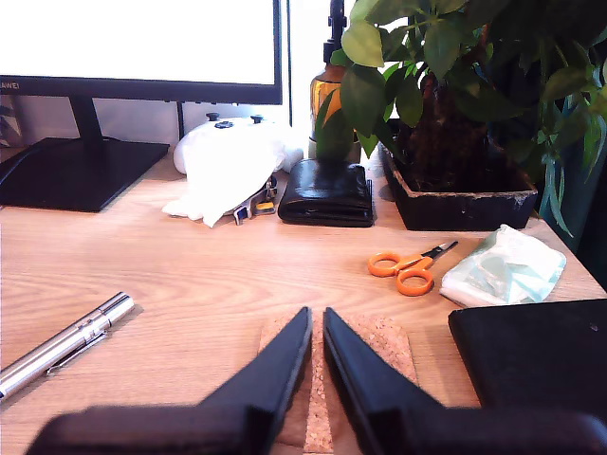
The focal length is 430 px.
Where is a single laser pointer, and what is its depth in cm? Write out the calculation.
Location: (65, 344)
Opposite edges: (56, 335), (71, 358)
Apparent size = √((71 − 56)² + (358 − 335)²) = 27 px
Real size ≈ 1.8 cm
Depth = focal length × real size ÷ apparent size = 430 × 1.8 ÷ 27 = 28.7 cm
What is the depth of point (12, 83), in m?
0.438
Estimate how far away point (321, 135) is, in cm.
47.4
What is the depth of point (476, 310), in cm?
28.4
